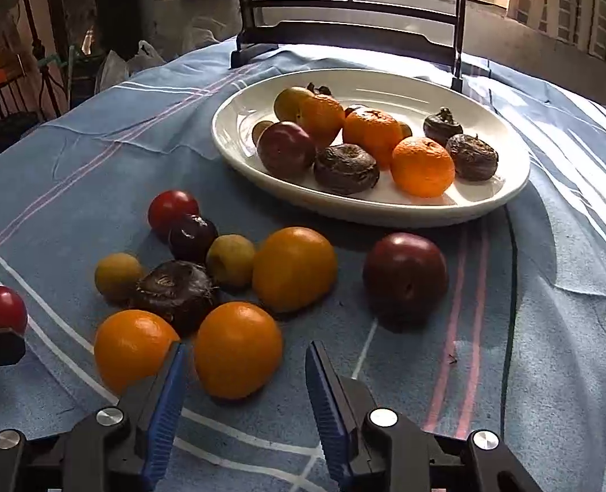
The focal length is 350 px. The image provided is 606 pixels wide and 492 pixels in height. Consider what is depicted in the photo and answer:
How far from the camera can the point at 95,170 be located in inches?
10.96

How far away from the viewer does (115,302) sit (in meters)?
0.169

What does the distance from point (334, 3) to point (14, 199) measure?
0.513m

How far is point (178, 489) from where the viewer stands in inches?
3.92

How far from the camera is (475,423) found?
122 mm

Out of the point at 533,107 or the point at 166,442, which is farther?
the point at 533,107

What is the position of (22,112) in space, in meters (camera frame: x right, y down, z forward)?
(-2.320, -1.201, 2.149)

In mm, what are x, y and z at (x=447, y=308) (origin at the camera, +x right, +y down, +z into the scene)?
(75, 31, 170)

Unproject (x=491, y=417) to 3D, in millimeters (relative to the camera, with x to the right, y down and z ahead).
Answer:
(84, 70, 123)

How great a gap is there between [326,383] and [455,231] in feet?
0.518

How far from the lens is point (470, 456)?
63mm

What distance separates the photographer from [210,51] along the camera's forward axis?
56.3 cm

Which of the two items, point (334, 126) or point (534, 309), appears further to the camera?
point (334, 126)

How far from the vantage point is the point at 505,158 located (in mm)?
247

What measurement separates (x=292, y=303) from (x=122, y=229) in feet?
0.441

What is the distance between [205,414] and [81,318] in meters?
0.092

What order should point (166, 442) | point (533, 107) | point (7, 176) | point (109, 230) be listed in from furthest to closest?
point (533, 107) > point (7, 176) > point (109, 230) > point (166, 442)

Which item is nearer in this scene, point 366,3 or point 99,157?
point 99,157

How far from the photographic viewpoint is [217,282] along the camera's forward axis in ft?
0.549

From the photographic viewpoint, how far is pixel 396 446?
64mm

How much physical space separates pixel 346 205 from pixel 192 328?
0.316 ft

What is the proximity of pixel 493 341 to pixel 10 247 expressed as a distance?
32.4cm

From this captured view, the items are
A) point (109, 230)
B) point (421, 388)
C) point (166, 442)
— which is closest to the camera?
point (166, 442)
